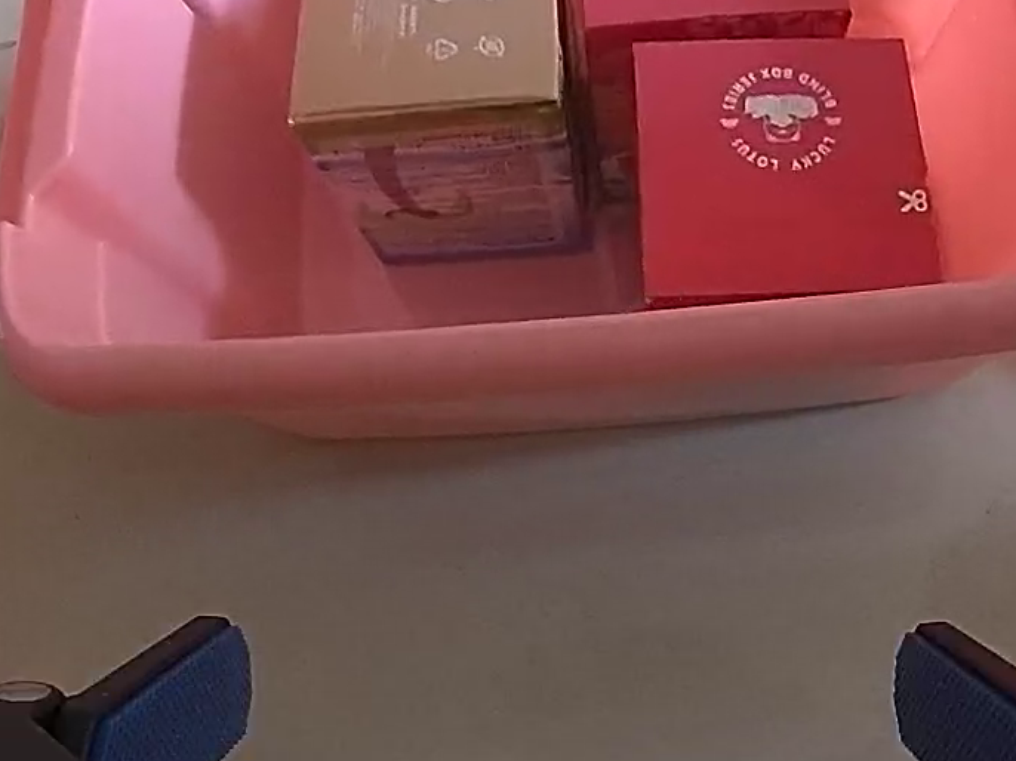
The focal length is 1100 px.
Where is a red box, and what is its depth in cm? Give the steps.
Position in the image: (779, 160)
Edge pixels: (640, 175), (924, 158)
Apparent size = sqrt((924 - 640)^2 + (175 - 158)^2) = 285 px
True size ≈ 7.0 cm
Distance = focal length * true size / apparent size = 1100 * 7.0 / 285 = 27.0 cm
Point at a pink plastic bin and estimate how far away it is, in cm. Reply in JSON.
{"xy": [171, 261], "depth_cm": 29.3}
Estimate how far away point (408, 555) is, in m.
0.362
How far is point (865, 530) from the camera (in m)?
0.352
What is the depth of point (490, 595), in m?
0.357
